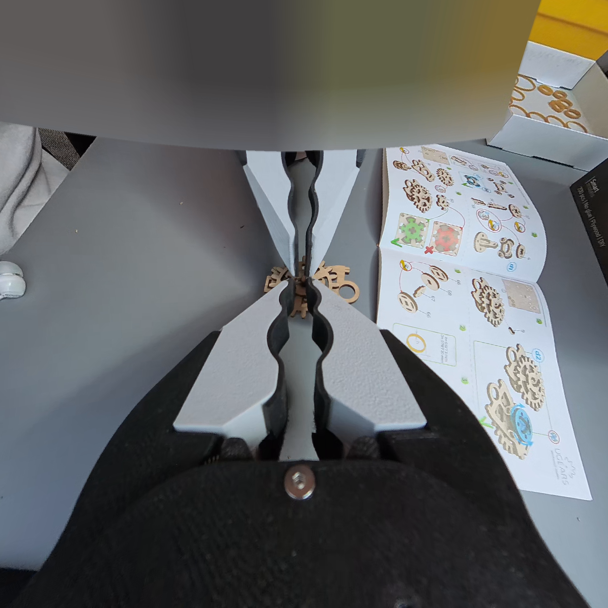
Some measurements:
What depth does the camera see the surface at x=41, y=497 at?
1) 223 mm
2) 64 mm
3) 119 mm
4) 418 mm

3

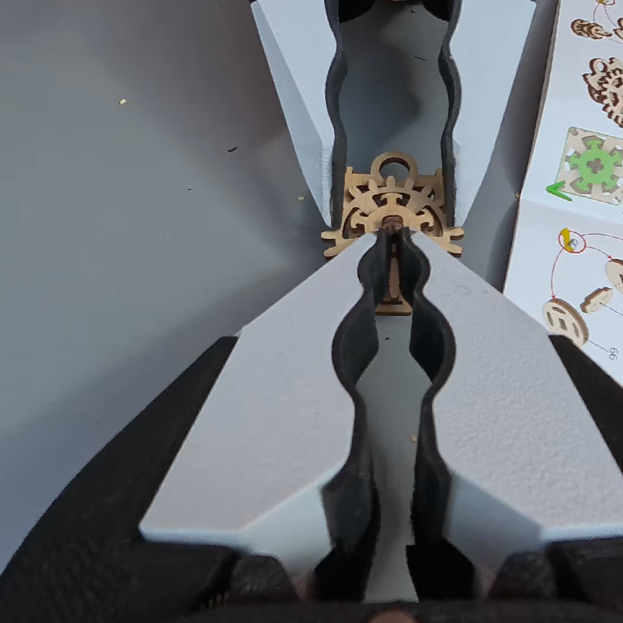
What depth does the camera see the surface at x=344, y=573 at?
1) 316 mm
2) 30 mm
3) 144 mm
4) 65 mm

3

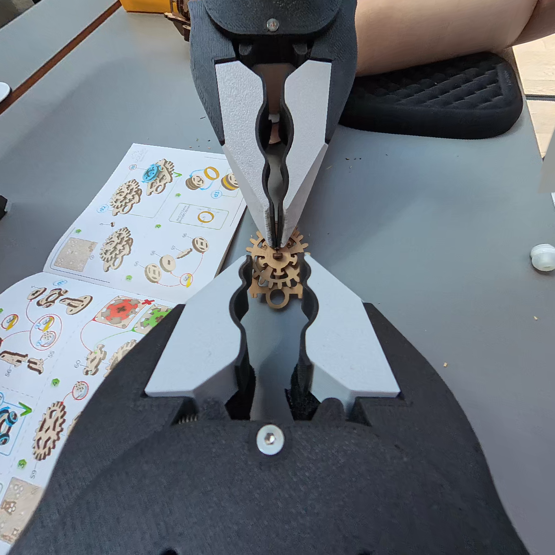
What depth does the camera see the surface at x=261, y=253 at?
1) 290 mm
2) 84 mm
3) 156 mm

3

